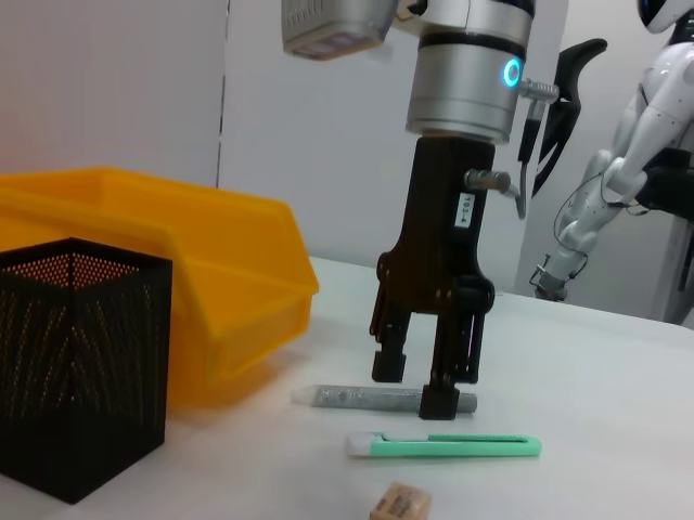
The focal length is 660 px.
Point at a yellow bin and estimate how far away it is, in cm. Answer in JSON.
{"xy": [244, 278], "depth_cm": 52.3}
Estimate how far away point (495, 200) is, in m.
0.801
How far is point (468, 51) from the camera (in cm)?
30.5
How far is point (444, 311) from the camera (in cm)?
32.3
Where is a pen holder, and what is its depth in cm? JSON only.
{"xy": [85, 306], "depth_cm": 30.4}
